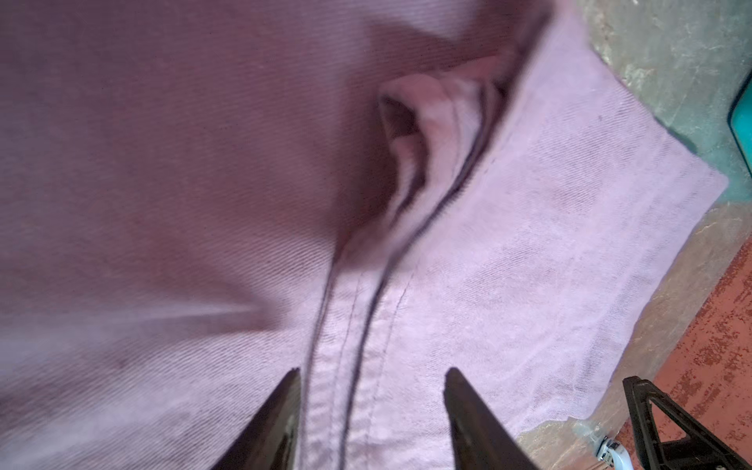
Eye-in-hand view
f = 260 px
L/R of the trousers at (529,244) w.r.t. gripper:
right
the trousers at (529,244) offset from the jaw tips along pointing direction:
62mm
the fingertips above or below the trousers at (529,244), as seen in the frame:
below
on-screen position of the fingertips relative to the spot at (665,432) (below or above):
above
